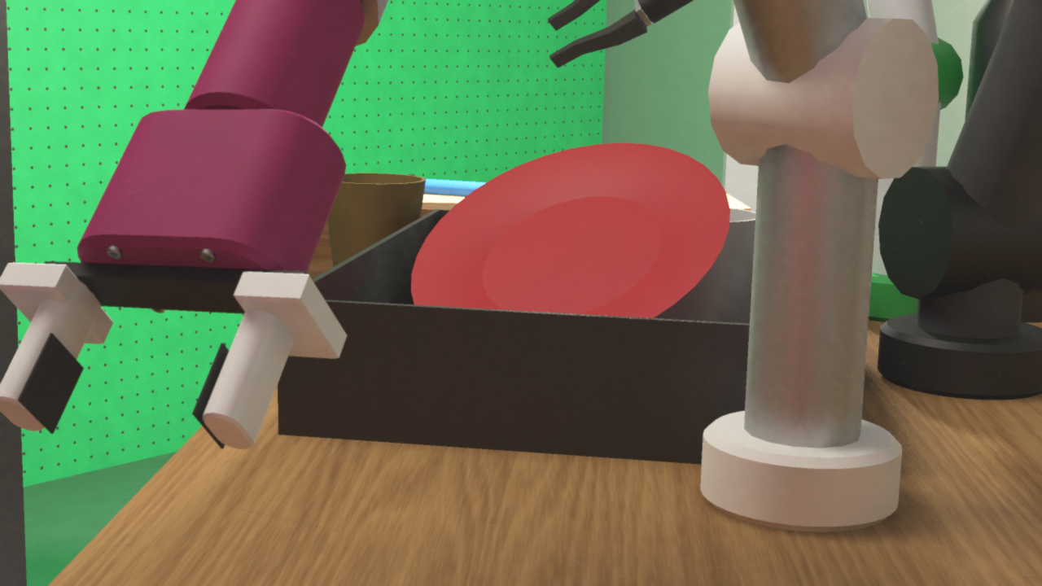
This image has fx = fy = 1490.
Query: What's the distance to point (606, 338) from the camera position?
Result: 76.8 cm
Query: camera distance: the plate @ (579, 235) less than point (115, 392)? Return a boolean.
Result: true
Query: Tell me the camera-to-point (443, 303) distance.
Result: 94.5 cm
